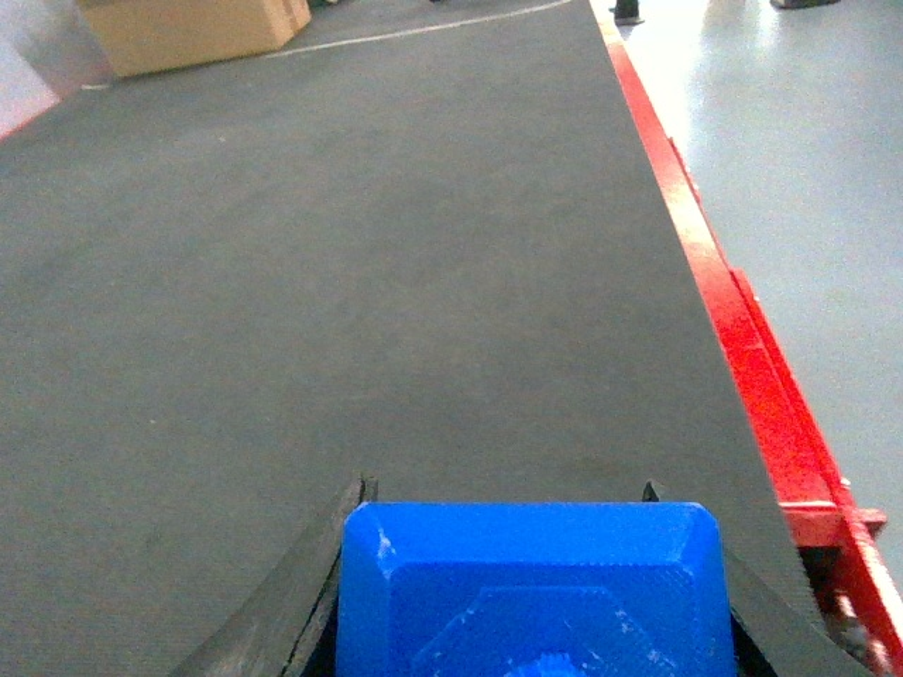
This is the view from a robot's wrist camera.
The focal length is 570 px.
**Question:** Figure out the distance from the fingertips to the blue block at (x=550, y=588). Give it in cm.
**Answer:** approx. 4 cm

